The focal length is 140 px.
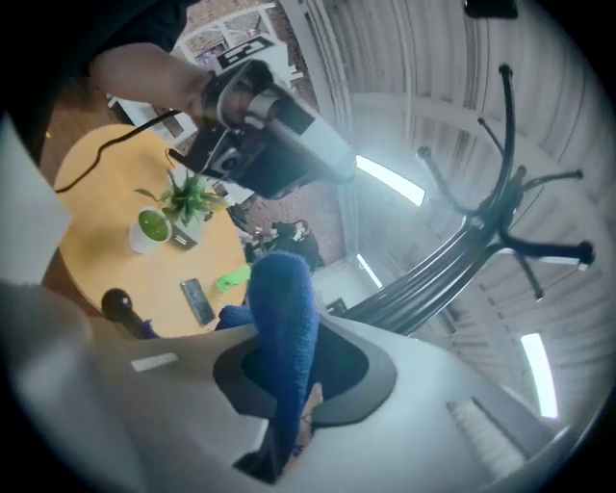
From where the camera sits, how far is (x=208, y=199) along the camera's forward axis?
307mm

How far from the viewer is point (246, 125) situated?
0.357 ft

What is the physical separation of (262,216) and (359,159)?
2.182m

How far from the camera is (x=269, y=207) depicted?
2941mm

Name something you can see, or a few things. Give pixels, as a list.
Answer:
- cloth [285,326]
- pole [432,278]

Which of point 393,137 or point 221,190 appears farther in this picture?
point 393,137

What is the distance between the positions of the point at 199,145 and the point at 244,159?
50mm

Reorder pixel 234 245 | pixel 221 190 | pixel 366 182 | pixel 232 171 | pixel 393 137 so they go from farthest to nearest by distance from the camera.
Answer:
pixel 366 182, pixel 393 137, pixel 234 245, pixel 221 190, pixel 232 171

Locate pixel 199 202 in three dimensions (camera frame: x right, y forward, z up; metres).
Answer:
(-0.254, 0.278, 0.094)

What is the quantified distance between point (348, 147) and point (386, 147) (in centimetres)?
254.0

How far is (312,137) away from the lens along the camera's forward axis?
0.322ft

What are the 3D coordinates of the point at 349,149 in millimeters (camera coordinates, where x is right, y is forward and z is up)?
(32, 105, 77)

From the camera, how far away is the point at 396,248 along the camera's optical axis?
10.089 ft

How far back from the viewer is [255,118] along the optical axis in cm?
9.9

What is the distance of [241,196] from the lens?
0.670 m

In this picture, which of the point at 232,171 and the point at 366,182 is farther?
the point at 366,182

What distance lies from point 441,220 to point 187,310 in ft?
8.740

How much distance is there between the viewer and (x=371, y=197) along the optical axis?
2951mm
